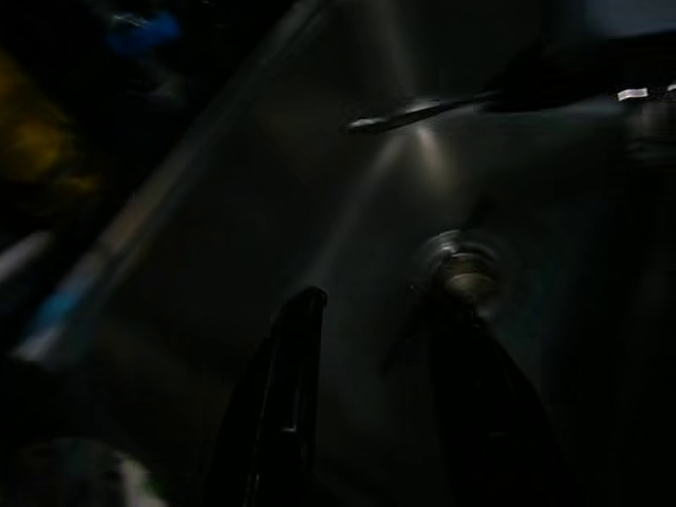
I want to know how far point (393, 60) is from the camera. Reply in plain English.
The camera is 19.6in from point (393, 60).

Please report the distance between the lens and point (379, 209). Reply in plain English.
That's 20.2in.

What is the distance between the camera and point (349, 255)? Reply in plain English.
I'd estimate 19.2in.

